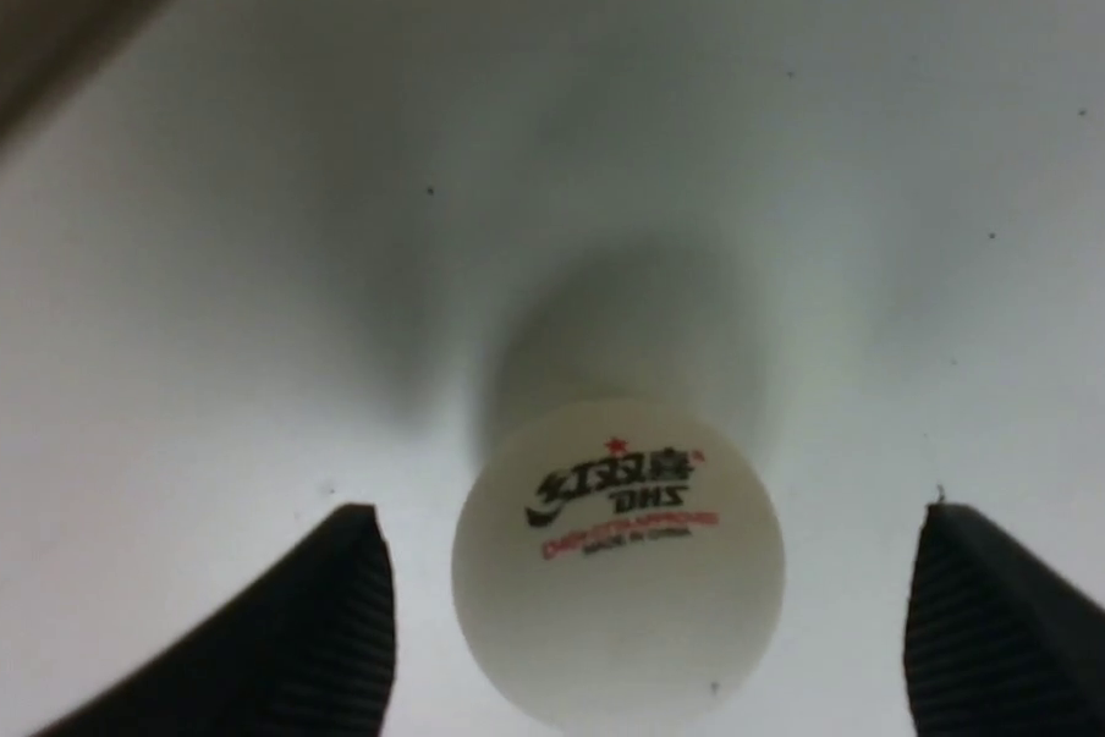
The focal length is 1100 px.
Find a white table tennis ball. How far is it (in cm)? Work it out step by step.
Location: (619, 549)
Edges: (454, 567), (784, 567)
Span in pixels = 784 - 454 = 330 px
True span ~ 3.6 cm
Distance = focal length * true span / span in pixels = 1100 * 3.6 / 330 = 12.0 cm
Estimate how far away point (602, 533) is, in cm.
11.3
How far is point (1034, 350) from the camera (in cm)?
14.8
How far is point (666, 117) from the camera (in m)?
0.133
